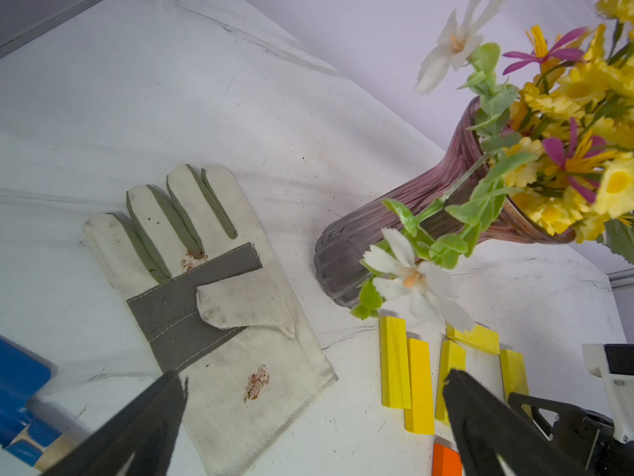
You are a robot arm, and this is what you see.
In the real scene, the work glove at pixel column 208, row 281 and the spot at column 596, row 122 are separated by 11.3 in, point to point.
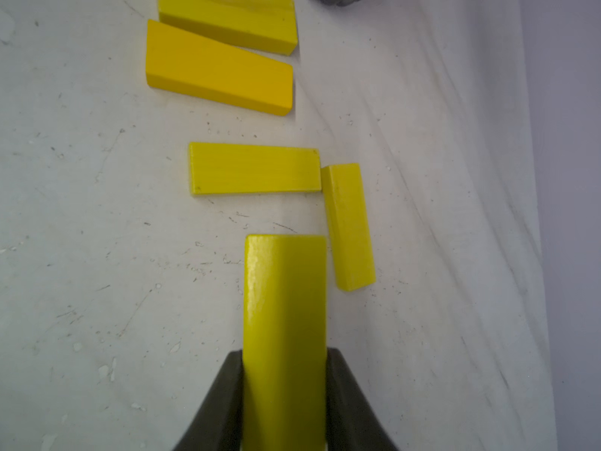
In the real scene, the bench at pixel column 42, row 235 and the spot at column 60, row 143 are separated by 1.8 in, point to point.
